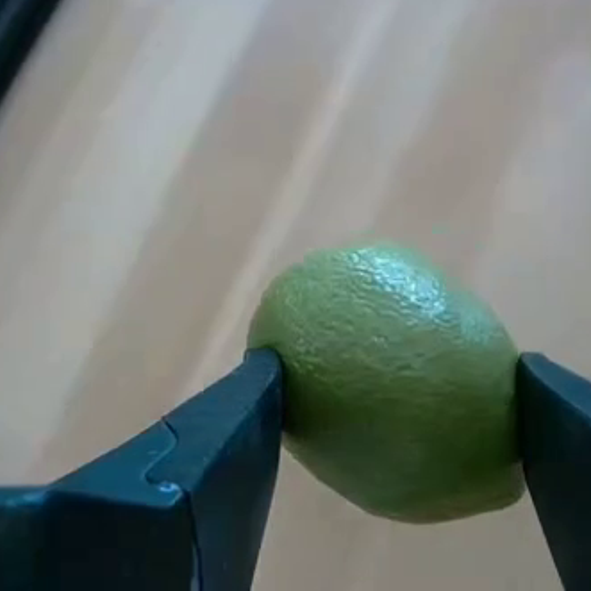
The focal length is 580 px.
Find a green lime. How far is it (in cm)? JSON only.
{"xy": [391, 343], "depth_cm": 9.7}
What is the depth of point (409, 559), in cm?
23.0
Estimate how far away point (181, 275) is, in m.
0.259
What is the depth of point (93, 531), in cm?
4.0
